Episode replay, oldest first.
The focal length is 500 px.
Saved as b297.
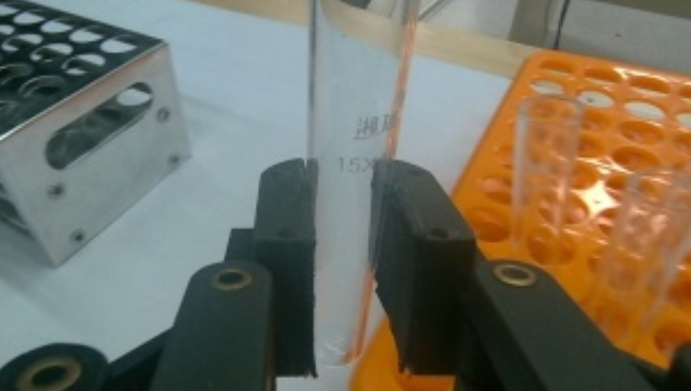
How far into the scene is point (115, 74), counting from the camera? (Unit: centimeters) 22.4 cm
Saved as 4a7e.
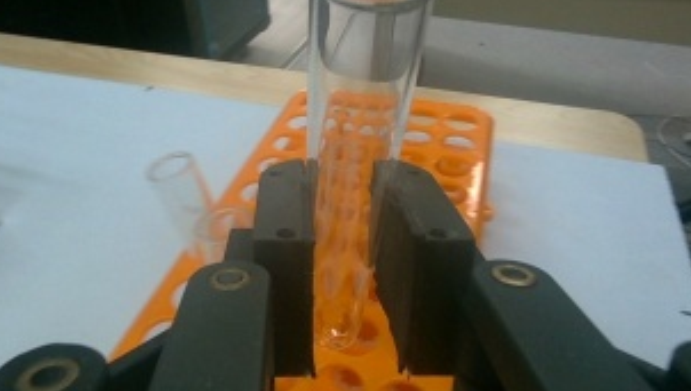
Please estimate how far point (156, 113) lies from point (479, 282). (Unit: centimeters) 37.6 cm
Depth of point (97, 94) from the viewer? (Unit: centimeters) 42.1 cm
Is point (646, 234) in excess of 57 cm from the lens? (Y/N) N
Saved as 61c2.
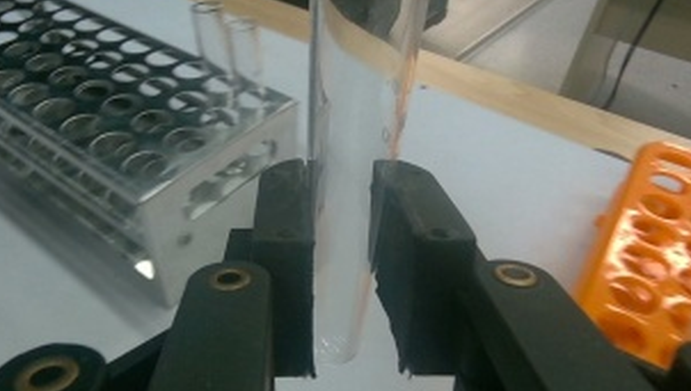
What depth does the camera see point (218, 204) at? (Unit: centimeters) 23.8 cm
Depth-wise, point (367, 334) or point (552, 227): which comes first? Point (367, 334)
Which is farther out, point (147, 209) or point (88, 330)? Point (88, 330)
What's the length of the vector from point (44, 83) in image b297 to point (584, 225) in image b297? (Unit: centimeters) 23.4 cm
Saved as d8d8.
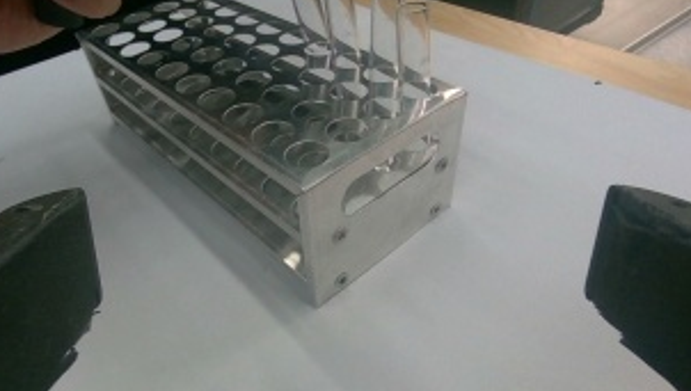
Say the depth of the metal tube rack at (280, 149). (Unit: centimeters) 21.0 cm
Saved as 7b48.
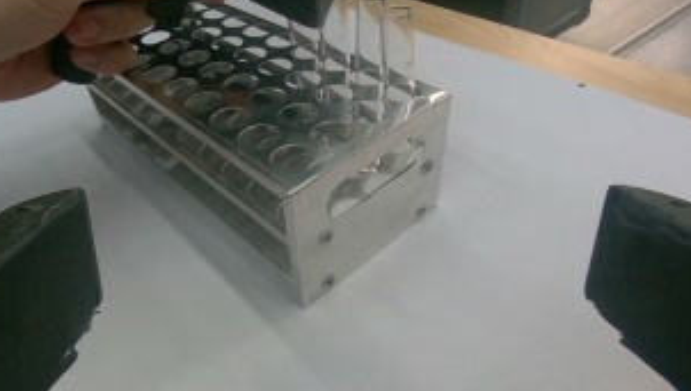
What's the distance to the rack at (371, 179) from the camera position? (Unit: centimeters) 23.4 cm
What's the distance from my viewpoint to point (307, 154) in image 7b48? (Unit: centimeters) 21.0 cm
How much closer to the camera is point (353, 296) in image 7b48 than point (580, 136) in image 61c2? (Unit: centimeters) 17.8 cm
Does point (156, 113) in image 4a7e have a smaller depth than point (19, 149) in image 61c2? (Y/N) N
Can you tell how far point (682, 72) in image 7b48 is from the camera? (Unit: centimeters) 173.6 cm
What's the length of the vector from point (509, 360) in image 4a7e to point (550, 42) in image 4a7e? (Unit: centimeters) 236.3 cm
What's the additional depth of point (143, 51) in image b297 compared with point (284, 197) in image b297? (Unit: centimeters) 15.1 cm
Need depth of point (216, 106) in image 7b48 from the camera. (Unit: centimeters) 24.4 cm
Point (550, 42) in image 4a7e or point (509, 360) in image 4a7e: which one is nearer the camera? Point (509, 360) in image 4a7e
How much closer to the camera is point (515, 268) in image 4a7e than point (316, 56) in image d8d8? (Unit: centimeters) 19.6 cm
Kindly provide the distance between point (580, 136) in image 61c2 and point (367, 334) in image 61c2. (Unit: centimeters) 28.1 cm
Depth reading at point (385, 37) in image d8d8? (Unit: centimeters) 24.0 cm
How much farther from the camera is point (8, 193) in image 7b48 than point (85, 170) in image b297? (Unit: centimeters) 8.7 cm
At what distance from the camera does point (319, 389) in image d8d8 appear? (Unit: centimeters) 20.6 cm
